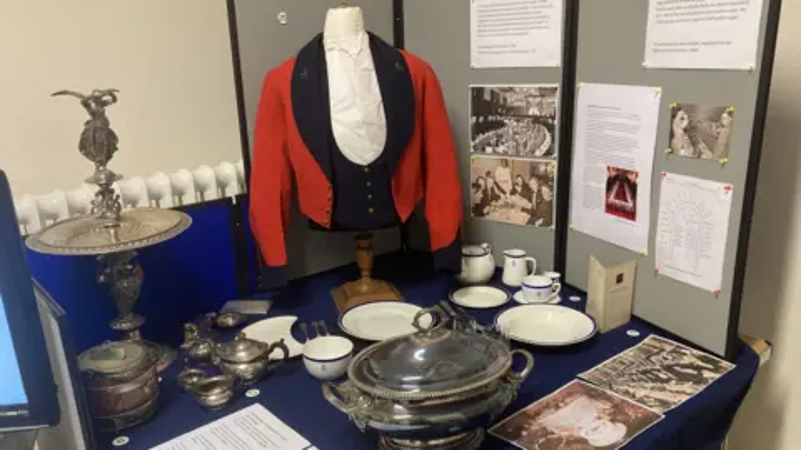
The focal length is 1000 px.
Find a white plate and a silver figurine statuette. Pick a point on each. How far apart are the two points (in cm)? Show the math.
White plate: pixel (546, 325), depth: about 242.8 cm
Silver figurine statuette: pixel (110, 222), depth: about 220.9 cm
Difference in the image plane: about 102.5 cm
Depth difference = 242.8 - 220.9 = 21.9 cm
Total distance = sqrt(difference in the image plane^2 + depth difference^2) = sqrt(102.5^2 + 21.9^2) = 104.8 cm
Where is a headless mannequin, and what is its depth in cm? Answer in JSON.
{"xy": [356, 130], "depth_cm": 246.6}
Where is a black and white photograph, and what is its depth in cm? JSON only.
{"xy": [658, 374], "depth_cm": 217.9}
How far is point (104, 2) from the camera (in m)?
2.70
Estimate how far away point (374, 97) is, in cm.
247.6
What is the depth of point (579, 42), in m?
2.43
